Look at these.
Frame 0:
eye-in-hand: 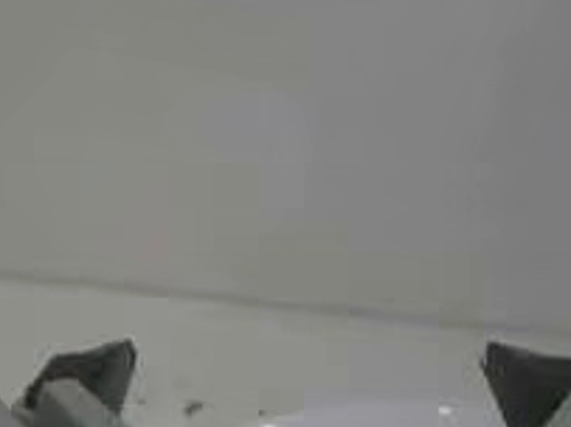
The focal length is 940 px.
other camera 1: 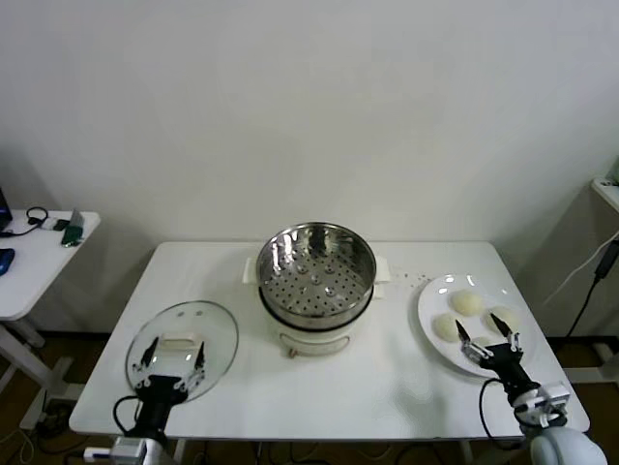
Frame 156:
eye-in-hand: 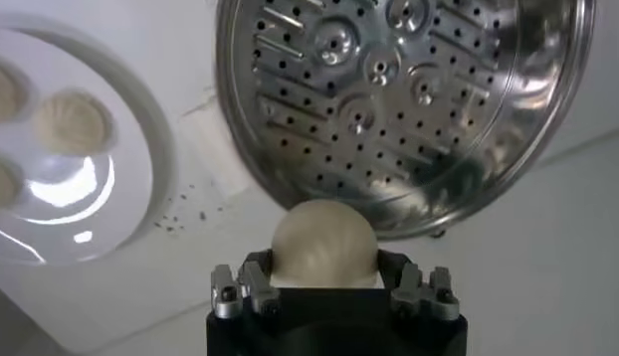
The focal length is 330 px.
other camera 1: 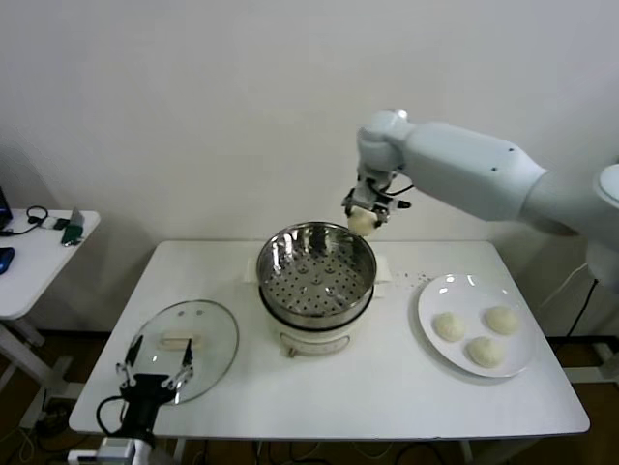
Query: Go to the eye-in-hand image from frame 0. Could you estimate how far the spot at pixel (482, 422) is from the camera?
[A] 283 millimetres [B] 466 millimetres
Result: B
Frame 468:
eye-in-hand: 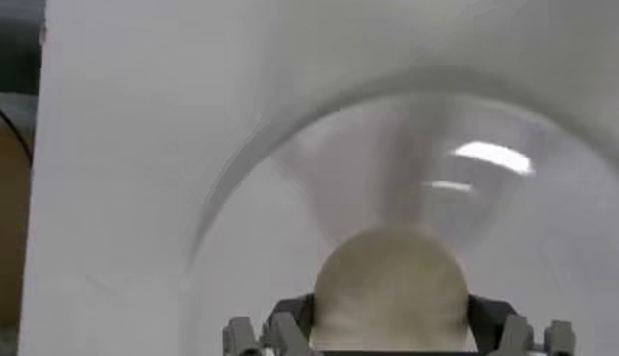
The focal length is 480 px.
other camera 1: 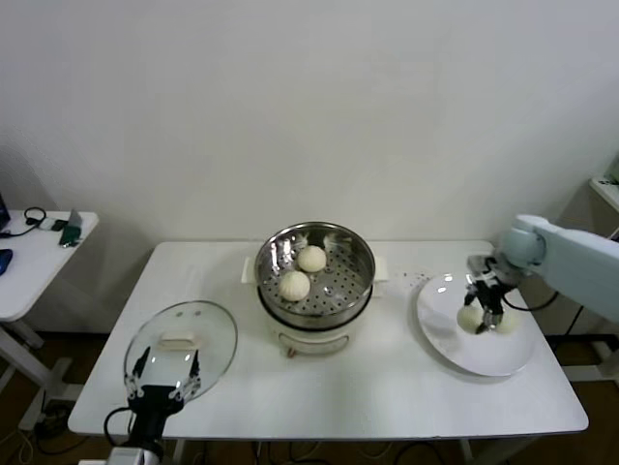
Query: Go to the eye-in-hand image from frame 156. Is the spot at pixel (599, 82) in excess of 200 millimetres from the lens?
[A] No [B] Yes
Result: B
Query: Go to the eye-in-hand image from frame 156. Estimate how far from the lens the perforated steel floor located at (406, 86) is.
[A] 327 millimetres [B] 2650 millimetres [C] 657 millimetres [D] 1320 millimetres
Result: A
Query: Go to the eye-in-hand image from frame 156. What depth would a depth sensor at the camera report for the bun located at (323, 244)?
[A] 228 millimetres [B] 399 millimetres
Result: A
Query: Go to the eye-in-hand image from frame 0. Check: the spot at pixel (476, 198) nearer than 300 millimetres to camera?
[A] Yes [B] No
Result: B
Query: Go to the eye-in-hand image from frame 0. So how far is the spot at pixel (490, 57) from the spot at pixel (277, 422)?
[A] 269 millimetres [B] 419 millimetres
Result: A
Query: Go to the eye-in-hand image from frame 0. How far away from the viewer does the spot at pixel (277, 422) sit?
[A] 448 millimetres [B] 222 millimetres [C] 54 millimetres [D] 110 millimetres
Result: A
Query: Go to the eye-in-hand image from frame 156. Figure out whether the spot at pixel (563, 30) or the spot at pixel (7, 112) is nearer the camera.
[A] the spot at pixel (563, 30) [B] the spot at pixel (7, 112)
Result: A
